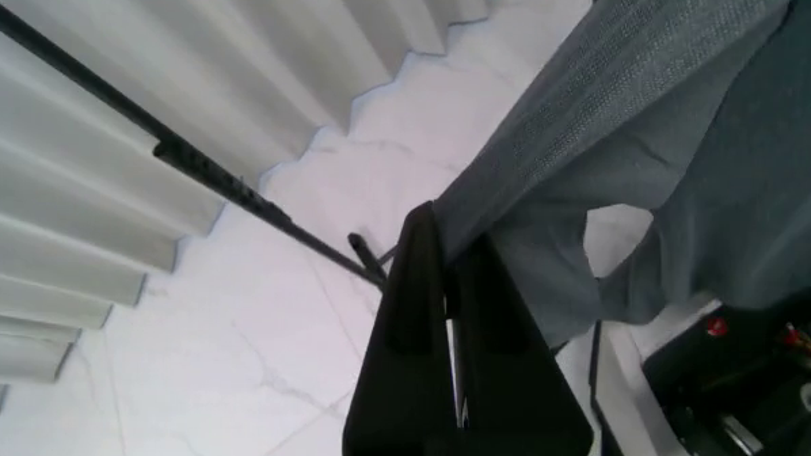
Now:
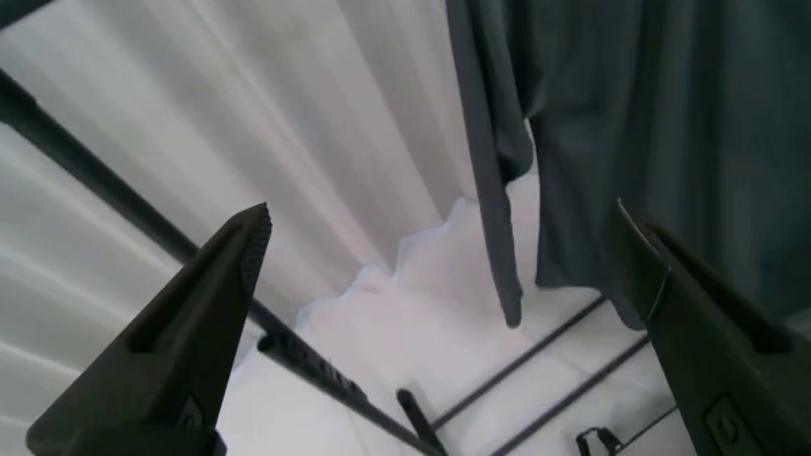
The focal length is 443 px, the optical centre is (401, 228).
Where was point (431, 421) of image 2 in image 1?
[378, 257]
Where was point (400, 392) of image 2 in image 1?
[351, 235]
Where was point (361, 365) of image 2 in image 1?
[319, 216]
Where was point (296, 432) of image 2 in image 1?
[265, 278]
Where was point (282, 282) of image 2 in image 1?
[239, 147]
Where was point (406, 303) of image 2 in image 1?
[359, 160]
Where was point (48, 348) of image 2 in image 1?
[23, 210]
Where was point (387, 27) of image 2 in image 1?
out of view
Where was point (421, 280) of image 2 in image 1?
[372, 137]
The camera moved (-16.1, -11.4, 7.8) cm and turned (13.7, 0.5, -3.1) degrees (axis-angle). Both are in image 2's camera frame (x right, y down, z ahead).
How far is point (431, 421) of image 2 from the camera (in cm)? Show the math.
In image 1: (378, 257)
Lens distortion: small
With the camera's turn undone = (378, 257) rotated by (-13.7, -0.5, 3.1) degrees = (368, 366)
Disparity in x = 368 - 431 = -63 px
Pixels from centre = 368 - 401 = -33 px
Depth = (focal length * move right - pixels from centre * move ahead) / disparity = (443 * (-16.1) - (-33) * 7.8) / (-63) = (-7132.3 - (-257.4)) / (-63) = -6874.9 / (-63) = 109.1 cm
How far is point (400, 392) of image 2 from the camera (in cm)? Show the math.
In image 1: (351, 235)
Lens distortion: small
With the camera's turn undone = (351, 235) rotated by (-13.7, -0.5, 3.1) degrees = (342, 340)
Disparity in x = 342 - 400 = -58 px
Pixels from centre = 342 - 401 = -59 px
Depth = (focal length * move right - pixels from centre * move ahead) / disparity = (443 * (-16.1) - (-59) * 7.8) / (-58) = (-7132.3 - (-460.2)) / (-58) = -6672.1 / (-58) = 115.0 cm
